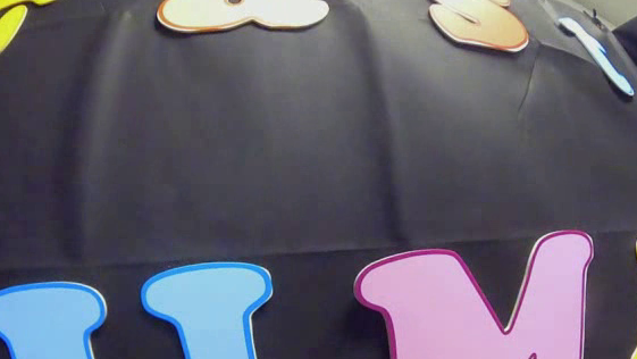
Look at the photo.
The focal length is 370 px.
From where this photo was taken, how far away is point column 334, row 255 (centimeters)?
35.3 centimeters.
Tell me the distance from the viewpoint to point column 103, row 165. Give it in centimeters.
Estimated at 34.2 centimeters.
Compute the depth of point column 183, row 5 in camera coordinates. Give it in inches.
Point column 183, row 5 sits about 16.7 inches away.
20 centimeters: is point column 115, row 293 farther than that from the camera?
yes
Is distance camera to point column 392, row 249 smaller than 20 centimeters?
no
